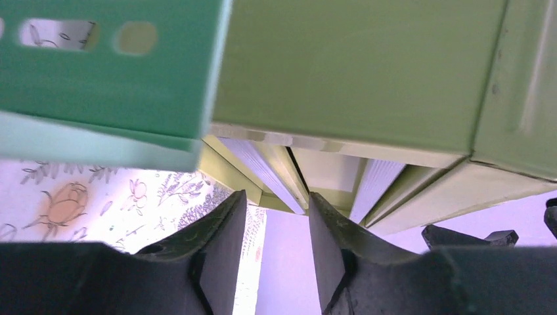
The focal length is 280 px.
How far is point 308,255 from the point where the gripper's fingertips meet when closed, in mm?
376

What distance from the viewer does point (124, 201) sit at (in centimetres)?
15.6

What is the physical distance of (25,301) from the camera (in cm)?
3.0

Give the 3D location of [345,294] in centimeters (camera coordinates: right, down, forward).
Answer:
(1.5, 3.1, 6.5)

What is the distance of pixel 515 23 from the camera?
9.2 cm

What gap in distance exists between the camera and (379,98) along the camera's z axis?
95 mm

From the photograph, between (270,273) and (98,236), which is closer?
(98,236)

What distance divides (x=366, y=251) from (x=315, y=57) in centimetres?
6.7

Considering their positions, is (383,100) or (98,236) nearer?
(383,100)

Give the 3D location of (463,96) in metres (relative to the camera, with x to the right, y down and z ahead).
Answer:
(0.060, -0.021, 0.092)

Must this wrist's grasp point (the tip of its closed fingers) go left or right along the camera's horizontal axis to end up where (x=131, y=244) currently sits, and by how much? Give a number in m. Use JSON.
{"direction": "left", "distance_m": 0.086}

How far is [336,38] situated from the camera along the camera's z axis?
99 mm

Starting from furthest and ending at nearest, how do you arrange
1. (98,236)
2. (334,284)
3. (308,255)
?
(308,255)
(98,236)
(334,284)

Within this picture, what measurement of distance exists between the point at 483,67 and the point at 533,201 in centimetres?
44.5

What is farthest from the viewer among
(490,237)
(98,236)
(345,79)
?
(490,237)

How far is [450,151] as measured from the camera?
9.0cm

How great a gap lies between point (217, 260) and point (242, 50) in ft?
0.23

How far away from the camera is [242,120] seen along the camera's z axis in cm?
10.0

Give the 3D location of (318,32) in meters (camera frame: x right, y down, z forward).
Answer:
(0.014, -0.046, 0.100)

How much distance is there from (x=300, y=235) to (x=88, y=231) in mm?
388

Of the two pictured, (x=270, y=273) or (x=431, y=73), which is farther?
(x=270, y=273)

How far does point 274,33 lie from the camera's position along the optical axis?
0.10 meters

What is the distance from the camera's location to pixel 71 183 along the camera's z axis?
124 millimetres

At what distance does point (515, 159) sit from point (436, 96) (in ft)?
0.10

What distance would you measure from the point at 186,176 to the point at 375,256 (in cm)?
17.6

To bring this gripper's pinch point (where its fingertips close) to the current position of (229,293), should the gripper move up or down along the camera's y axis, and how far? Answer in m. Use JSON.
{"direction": "down", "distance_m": 0.028}

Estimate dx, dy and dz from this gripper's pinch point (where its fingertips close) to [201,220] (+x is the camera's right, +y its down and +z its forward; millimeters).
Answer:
(-26, 3, -50)
